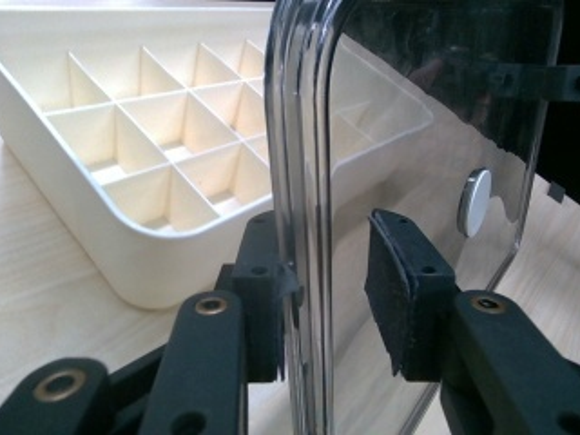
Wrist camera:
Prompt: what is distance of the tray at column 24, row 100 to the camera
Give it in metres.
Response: 0.194 metres

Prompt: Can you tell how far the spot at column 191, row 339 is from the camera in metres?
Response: 0.063 metres

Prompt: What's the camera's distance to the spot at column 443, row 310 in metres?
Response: 0.077 metres

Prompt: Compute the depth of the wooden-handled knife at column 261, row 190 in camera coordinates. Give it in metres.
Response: Wooden-handled knife not found

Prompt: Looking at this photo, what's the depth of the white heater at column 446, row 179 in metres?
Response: Can't see any white heater

